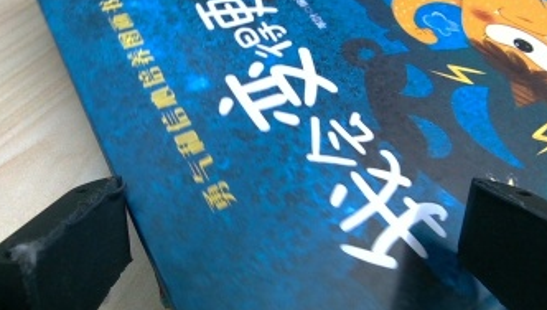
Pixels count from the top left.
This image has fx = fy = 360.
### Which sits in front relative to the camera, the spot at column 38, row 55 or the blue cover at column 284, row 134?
The blue cover at column 284, row 134.

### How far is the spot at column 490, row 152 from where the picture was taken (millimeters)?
119 millimeters.

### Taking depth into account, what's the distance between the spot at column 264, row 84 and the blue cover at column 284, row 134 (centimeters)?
2.2 centimeters.

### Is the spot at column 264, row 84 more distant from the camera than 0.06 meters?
Yep.

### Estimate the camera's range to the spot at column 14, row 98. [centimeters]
14.8 centimeters.

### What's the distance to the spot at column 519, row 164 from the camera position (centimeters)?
11.9 centimeters.

